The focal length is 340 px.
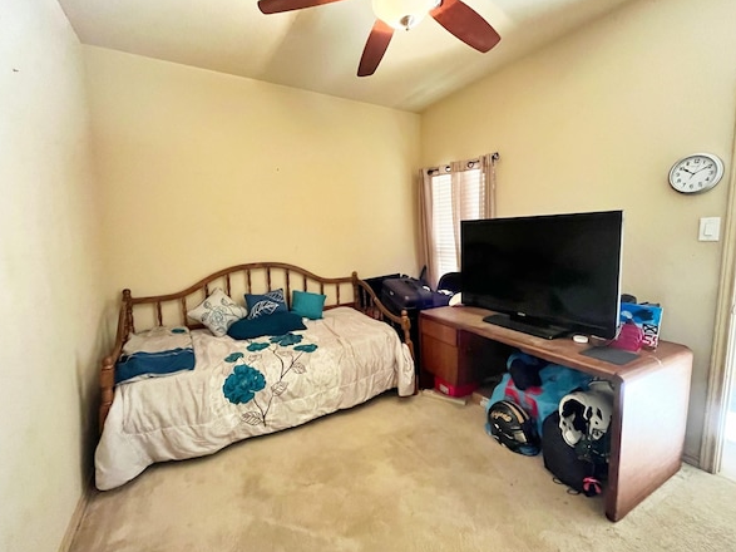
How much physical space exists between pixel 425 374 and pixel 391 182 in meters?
1.98

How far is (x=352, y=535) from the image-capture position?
1.45 meters

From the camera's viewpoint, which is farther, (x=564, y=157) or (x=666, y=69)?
(x=564, y=157)

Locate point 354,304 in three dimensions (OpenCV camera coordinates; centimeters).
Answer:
(-13, 28, 342)

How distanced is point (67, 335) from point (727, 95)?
3345 mm

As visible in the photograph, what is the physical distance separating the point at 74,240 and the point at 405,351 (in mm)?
2128

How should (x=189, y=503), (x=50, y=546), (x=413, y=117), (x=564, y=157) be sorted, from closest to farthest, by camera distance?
(x=50, y=546), (x=189, y=503), (x=564, y=157), (x=413, y=117)

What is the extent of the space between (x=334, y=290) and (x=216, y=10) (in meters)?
2.23

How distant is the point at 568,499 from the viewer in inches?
62.8

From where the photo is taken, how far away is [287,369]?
214 cm

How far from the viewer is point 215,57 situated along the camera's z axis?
2.46 m

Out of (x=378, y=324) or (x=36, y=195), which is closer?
(x=36, y=195)

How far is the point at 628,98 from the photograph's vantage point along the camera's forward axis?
1932 mm

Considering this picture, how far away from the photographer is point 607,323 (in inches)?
64.9

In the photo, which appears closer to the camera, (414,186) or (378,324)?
(378,324)

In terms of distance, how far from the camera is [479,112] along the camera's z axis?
288cm

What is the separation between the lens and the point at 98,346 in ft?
7.09

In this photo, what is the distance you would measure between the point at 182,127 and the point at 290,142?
0.83 m

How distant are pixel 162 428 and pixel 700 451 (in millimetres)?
2866

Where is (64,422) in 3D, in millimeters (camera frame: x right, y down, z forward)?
(-1345, 648, 1528)

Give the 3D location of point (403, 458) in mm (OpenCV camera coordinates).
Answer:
(201, 1033, 1923)

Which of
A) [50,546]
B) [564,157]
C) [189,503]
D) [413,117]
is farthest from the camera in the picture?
[413,117]

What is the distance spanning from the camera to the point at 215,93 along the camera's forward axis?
8.84 feet
